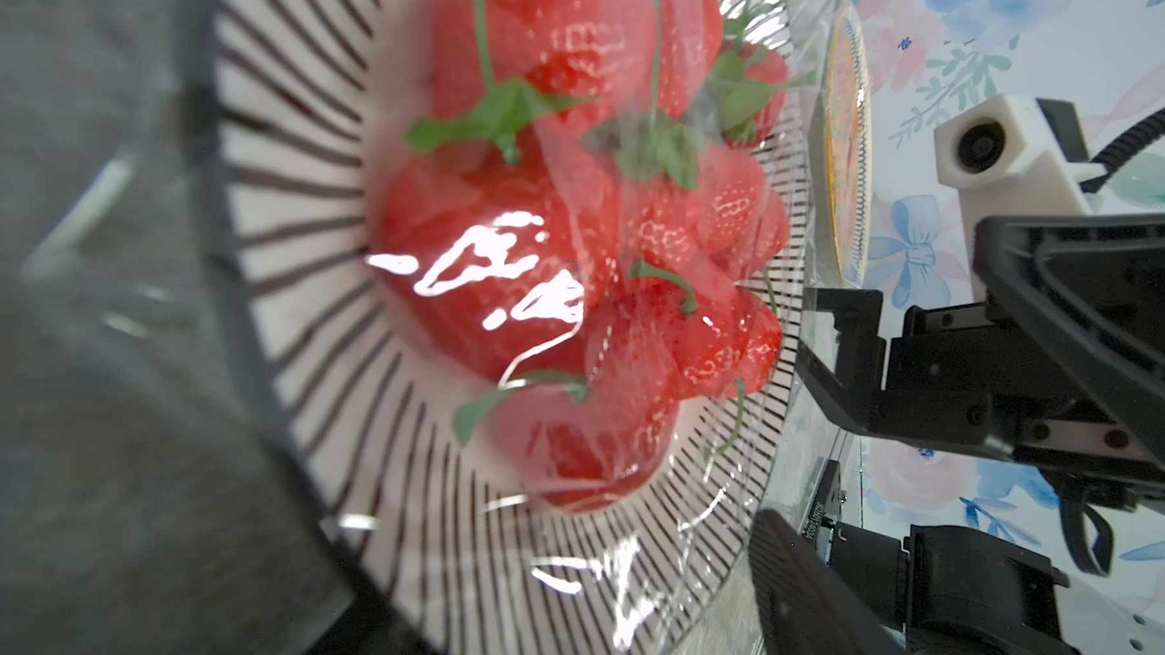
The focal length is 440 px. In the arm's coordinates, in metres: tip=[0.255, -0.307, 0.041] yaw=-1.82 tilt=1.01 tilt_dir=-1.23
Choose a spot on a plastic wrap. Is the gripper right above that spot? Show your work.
Plastic wrap: pixel (510, 186)
Where the gripper would land: (580, 514)
Gap right in the picture ≈ -0.031 m
Gap up in the picture ≈ 0.063 m
Picture right, in the arm's axes = (cos(yaw), sin(yaw)) = (cos(-1.82), sin(-1.82)) = (-0.247, -0.969)
Picture up, in the arm's axes = (-sin(yaw), cos(yaw)) = (0.969, -0.247)
Move = gap right × picture right + gap up × picture up = -0.031 × (-0.247, -0.969) + 0.063 × (0.969, -0.247) = (0.069, 0.014) m
Target = tip + move = (0.255, -0.307) + (0.069, 0.014) = (0.324, -0.293) m
Length of the move = √(0.069² + 0.014²) = 0.070 m
Lined up (within 0.02 m)? 0.070 ≥ 0.02, so no
